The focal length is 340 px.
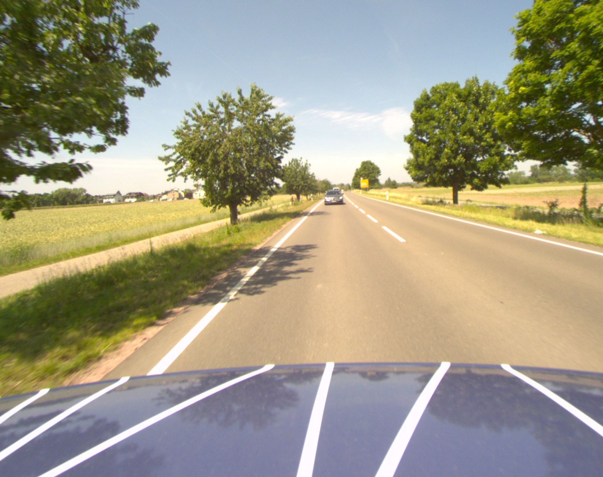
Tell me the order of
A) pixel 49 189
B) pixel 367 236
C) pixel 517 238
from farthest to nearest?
pixel 367 236 > pixel 517 238 > pixel 49 189

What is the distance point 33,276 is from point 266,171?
1052cm

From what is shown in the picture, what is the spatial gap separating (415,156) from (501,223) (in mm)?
13235

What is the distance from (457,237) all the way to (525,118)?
14.8 ft

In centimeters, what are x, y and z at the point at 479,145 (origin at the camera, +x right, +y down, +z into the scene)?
(1407, -726, 2503)

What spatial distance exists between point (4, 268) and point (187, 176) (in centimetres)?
807

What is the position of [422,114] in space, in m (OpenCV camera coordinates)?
(9.38, -9.47, 24.60)

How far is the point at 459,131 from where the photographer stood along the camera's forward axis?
23.6 metres

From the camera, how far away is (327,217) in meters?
19.9

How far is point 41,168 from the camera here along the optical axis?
5020mm

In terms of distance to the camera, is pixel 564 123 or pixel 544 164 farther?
pixel 544 164

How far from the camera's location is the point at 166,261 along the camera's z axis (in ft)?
30.1

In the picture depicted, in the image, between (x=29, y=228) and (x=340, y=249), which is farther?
(x=29, y=228)

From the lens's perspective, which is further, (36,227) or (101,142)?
(36,227)

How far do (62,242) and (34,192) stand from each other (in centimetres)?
1502

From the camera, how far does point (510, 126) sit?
1103 centimetres

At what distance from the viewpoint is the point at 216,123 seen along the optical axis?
21.2 meters

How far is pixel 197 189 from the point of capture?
715 inches

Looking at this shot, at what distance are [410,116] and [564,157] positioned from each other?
14.0m

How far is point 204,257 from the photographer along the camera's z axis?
950 cm

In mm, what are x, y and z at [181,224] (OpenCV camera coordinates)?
(-9417, -1205, 28211)

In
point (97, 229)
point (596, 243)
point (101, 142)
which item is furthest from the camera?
point (97, 229)

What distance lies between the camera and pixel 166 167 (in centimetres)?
1833
